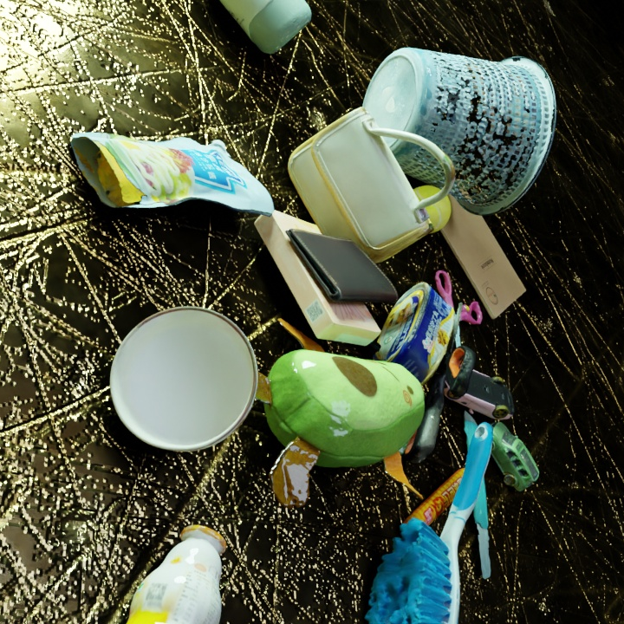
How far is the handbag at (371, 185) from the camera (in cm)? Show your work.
Opposite edges: (290, 155), (429, 230)
Physical span ≈ 17.7 cm
Span in pixels = √((429 - 290)² + (230 - 155)²) = 158 px
Focal length ≈ 800 px
Distance = focal length × physical span / span in pixels = 800 × 17.7 / 158 = 89.6 cm
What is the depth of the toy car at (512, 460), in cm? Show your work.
Opposite edges: (495, 423), (528, 487)
Physical span ≈ 9.0 cm
Span in pixels = √((528 - 495)² + (487 - 423)²) = 72 px
Distance = focal length × physical span / span in pixels = 800 × 9.0 / 72 = 100.0 cm
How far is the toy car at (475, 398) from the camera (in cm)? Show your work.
Opposite edges: (444, 381), (514, 408)
Physical span ≈ 9.3 cm
Span in pixels = √((514 - 444)² + (408 - 381)²) = 75 px
Distance = focal length × physical span / span in pixels = 800 × 9.3 / 75 = 99.2 cm
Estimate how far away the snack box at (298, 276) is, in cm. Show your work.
Opposite edges: (275, 210), (359, 345)
Physical span ≈ 16.5 cm
Span in pixels = √((359 - 275)² + (345 - 210)²) = 159 px
Distance = focal length × physical span / span in pixels = 800 × 16.5 / 159 = 83.0 cm
